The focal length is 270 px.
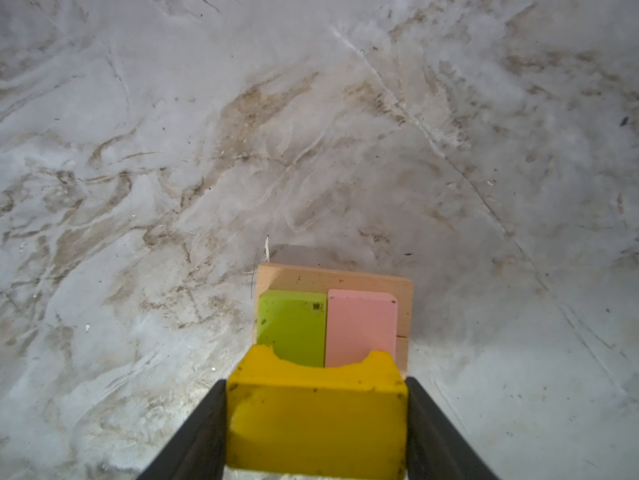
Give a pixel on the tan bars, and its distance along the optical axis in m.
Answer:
(333,279), 0.129 m

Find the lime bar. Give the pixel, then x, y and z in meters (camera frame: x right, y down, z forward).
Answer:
(292, 327), at (-0.012, 0.035, 0.115)

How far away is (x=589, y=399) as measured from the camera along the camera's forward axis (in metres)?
0.136

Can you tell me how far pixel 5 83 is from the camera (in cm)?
15.4

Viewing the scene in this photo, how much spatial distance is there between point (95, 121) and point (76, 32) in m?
0.049

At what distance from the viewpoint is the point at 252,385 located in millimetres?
86

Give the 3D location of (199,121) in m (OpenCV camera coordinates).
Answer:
(-0.066, -0.061, 0.147)

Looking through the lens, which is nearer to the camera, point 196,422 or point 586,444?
point 196,422

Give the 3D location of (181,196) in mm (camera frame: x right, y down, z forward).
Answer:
(-76, -22, 148)

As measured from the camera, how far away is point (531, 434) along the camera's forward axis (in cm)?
13.8

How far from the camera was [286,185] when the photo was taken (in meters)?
0.145

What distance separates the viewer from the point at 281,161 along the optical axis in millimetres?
145

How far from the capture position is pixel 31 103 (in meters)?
0.154

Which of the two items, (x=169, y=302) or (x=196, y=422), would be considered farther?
(x=169, y=302)

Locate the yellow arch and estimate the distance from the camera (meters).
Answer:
(316, 426), 0.084 meters

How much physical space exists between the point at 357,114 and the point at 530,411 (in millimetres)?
166

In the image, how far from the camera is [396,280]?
128 mm

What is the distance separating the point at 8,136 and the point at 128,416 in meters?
0.166

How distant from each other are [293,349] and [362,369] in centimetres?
3.2
